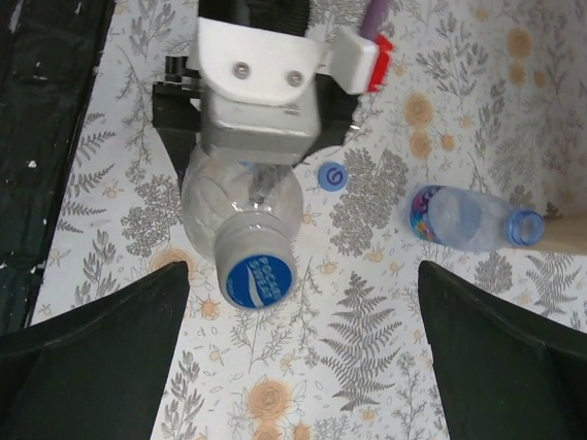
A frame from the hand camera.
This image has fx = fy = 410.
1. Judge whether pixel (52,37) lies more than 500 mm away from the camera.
no
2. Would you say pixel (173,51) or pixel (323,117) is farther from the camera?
pixel (173,51)
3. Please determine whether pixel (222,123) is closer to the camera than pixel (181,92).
yes
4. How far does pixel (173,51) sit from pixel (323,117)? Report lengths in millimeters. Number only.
300
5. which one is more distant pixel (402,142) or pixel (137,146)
pixel (402,142)
